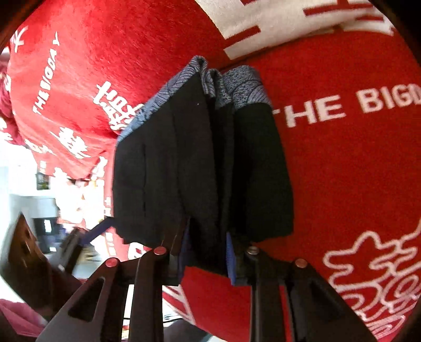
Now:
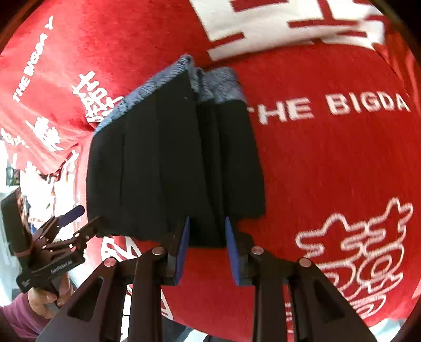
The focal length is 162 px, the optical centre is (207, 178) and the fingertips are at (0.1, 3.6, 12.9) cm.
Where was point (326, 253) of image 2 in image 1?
[354, 273]
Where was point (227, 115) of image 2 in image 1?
[249, 121]
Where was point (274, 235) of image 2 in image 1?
[302, 253]
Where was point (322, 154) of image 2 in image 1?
[355, 159]
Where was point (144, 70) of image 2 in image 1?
[160, 76]
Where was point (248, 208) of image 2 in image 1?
[274, 223]
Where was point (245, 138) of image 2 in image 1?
[271, 146]
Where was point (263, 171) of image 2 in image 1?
[291, 182]
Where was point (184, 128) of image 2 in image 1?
[201, 138]
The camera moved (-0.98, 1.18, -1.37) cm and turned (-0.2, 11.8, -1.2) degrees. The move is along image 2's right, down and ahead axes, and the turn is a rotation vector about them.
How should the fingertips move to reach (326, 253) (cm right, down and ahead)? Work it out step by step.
Match in image 1: (354, 273)
Lens distortion: too large to triangulate
Depth ≈ 11.9 cm
Right of the camera ≈ 12.2 cm
Down from the camera ≈ 7.7 cm
Offset = (right, down, depth) - fingertips = (12.2, 7.7, 11.9) - (0.1, 3.6, 12.9) = (12.1, 4.1, -1.0) cm
Between the fingers? no
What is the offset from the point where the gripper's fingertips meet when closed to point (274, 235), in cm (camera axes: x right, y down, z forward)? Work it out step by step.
Match in image 1: (302, 253)
Lens distortion: too large to triangulate
Depth ≈ 15.0 cm
Right of the camera ≈ 6.9 cm
Down from the camera ≈ 5.9 cm
Offset = (right, down, depth) - fingertips = (6.9, 5.9, 15.0) - (0.1, 3.6, 12.9) = (6.8, 2.3, 2.1) cm
Between the fingers? no
